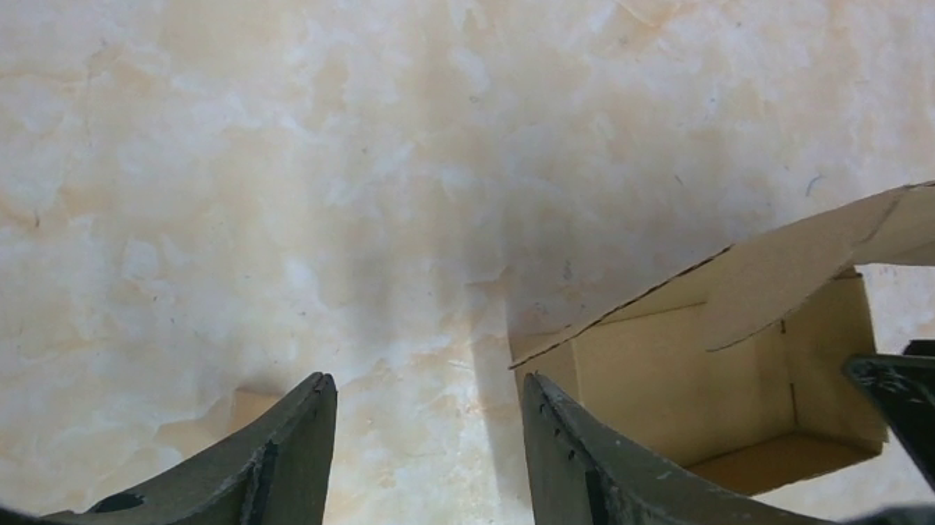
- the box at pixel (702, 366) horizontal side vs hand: right
